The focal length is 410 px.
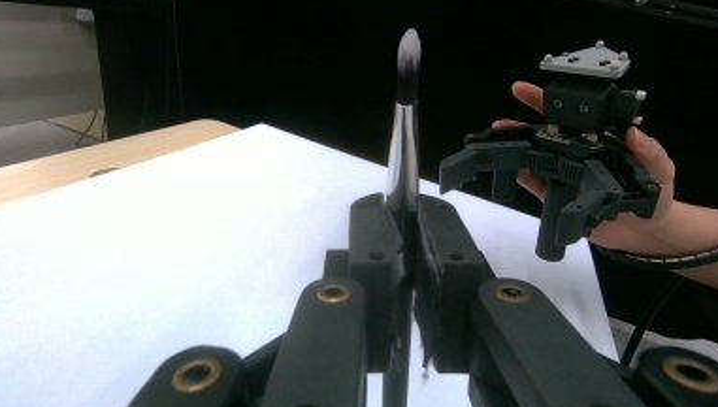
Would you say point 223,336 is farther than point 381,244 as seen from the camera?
Yes

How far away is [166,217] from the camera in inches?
14.52

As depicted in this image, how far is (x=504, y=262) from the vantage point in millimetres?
433

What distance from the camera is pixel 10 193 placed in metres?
0.38

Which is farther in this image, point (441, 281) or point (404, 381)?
point (404, 381)

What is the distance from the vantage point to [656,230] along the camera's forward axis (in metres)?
0.33

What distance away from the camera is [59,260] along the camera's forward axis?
0.29 metres

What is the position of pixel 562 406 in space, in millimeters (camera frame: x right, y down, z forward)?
(24, 24, 47)

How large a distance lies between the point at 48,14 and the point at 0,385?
5.421ft

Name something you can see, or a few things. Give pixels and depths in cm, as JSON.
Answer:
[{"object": "makeup brush", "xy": [404, 138], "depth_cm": 9.3}]

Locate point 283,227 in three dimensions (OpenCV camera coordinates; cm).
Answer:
(-7.3, 2.3, 39.8)

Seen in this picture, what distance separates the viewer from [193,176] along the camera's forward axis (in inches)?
17.67

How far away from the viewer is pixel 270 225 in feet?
1.30

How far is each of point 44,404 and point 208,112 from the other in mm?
1382

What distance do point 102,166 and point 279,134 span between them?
0.24 metres

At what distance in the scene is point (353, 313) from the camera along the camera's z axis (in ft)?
0.21

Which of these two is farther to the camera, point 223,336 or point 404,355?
point 223,336

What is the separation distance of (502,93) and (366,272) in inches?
43.64
